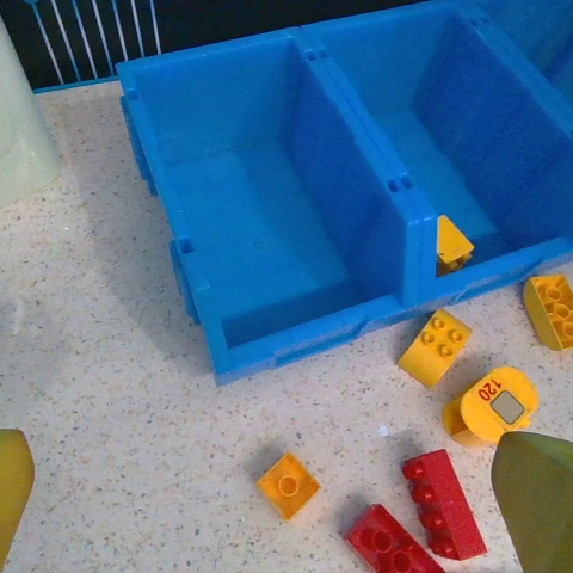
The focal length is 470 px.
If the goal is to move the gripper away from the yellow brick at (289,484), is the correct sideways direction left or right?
Left
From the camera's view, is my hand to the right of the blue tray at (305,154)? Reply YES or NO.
NO
